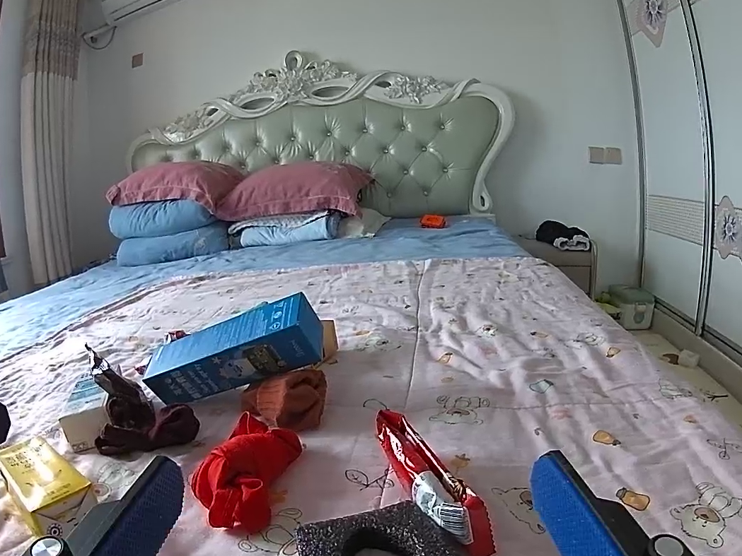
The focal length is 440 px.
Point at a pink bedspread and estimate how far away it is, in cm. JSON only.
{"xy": [505, 367], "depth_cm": 42.5}
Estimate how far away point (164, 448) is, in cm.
33.0
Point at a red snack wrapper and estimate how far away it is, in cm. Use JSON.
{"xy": [419, 468], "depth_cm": 22.7}
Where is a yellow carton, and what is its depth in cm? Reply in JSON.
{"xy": [53, 497], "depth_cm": 20.1}
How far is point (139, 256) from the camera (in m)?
1.800
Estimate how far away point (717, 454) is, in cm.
22.5
